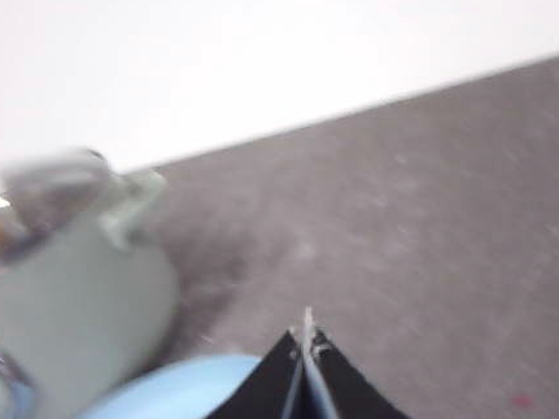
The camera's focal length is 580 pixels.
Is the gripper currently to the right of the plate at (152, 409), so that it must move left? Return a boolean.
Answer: true
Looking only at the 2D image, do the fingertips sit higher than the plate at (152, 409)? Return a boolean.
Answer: True.
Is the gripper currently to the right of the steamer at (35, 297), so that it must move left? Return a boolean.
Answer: true
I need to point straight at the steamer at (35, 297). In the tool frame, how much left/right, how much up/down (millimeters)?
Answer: You'd move 159 millimeters left and 91 millimeters down.
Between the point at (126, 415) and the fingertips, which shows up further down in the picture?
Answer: The point at (126, 415) is further down in the picture.
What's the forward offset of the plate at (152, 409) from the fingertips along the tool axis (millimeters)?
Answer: Around 195 millimeters forward.
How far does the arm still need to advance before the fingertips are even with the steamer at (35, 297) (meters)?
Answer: The steamer at (35, 297) is 0.195 meters ahead.
